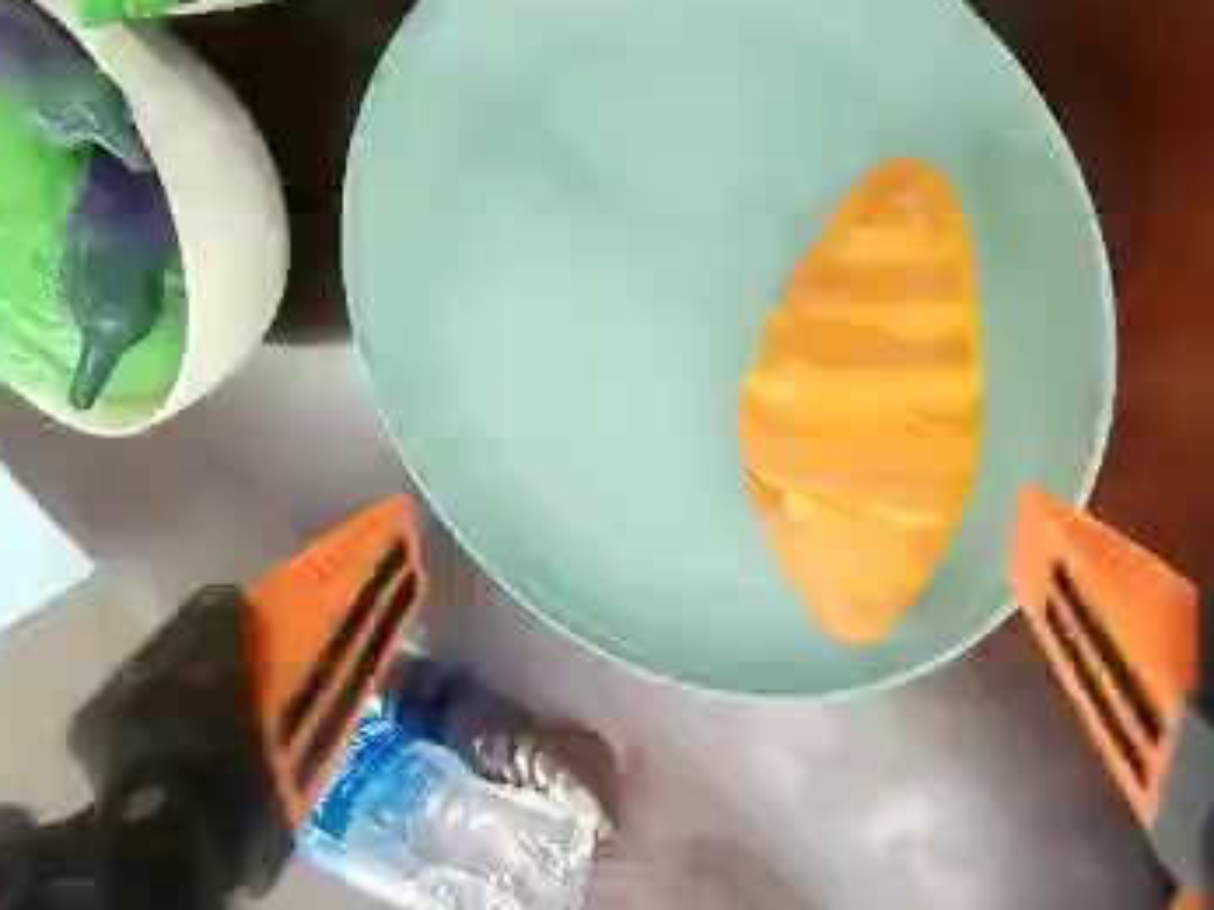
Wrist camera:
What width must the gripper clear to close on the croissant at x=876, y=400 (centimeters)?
about 6.3 cm
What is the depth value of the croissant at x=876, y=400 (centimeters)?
about 21.1 cm
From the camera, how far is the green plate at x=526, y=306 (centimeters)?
about 28.9 cm
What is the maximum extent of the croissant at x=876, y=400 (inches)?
about 5.3 in
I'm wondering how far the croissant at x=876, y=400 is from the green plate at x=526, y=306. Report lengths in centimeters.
about 13.5 cm
